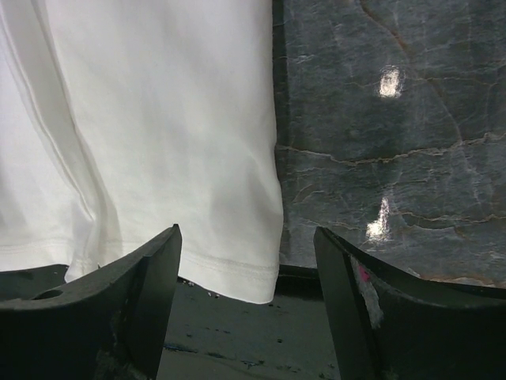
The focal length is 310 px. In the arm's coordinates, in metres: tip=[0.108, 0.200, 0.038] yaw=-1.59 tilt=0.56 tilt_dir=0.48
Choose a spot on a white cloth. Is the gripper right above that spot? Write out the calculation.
White cloth: at (137, 123)
Going straight down, the gripper lands at: (257, 218)
Offset right in the image ≈ -0.068 m
Offset up in the image ≈ 0.048 m
Image right, in the arm's axes = (cos(yaw), sin(yaw)) = (cos(-1.59), sin(-1.59)) = (-0.019, -1.000)
Image up, in the arm's axes = (-sin(yaw), cos(yaw)) = (1.000, -0.019)
Move = offset right × image right + offset up × image up = -0.068 × (-0.019, -1.000) + 0.048 × (1.000, -0.019) = (0.049, 0.067) m
New position = tip + move = (0.108, 0.200) + (0.049, 0.067) = (0.157, 0.267) m
Distance to move = √(0.049² + 0.067²) = 0.083 m
Lined up (within 0.02 m)? 0.083 ≥ 0.02, so no
